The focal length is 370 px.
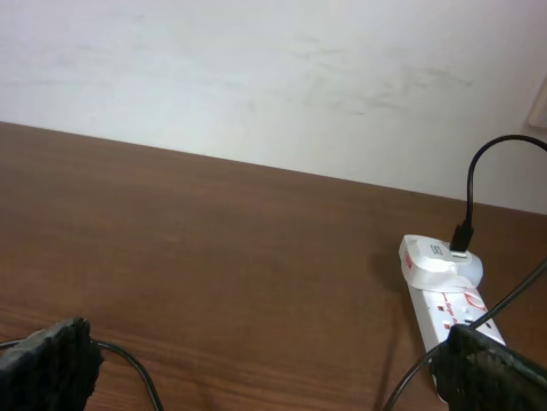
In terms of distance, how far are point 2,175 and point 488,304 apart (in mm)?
616

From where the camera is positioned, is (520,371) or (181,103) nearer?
(520,371)

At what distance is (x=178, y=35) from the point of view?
0.55 meters

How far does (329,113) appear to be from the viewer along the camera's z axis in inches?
22.96

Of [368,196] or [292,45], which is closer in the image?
[292,45]

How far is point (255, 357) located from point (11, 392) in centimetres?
24.8

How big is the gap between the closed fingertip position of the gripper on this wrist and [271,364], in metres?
0.22

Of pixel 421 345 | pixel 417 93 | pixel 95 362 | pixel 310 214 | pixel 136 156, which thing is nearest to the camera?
pixel 95 362

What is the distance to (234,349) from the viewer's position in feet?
0.98

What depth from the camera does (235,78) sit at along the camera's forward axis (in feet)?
1.88

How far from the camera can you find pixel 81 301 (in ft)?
1.04

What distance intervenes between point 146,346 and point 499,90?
0.57m

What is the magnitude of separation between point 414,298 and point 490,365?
0.31 meters

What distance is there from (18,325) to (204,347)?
0.15 meters

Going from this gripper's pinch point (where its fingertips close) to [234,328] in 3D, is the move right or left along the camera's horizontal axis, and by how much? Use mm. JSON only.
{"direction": "left", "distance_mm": 33}

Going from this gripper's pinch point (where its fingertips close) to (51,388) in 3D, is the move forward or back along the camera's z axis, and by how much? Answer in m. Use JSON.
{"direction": "back", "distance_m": 0.017}

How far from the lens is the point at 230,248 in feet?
1.37

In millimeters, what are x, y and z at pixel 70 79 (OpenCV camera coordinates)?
(-334, -207, 599)

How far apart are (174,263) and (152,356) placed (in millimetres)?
115

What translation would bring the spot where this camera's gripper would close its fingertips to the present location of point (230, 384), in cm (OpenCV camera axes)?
(-3.1, 9.7, 17.8)

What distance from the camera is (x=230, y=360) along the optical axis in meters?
0.29

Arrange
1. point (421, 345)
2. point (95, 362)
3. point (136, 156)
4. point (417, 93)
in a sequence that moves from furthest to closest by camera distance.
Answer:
1. point (136, 156)
2. point (417, 93)
3. point (421, 345)
4. point (95, 362)

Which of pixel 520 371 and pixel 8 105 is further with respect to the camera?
pixel 8 105

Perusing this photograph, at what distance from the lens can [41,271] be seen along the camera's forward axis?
0.34 metres

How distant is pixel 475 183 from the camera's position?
2.014ft

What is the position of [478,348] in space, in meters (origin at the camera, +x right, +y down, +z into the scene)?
(0.044, 0.031, 0.079)

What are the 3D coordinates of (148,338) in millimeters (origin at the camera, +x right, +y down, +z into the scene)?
(-101, 107, 297)
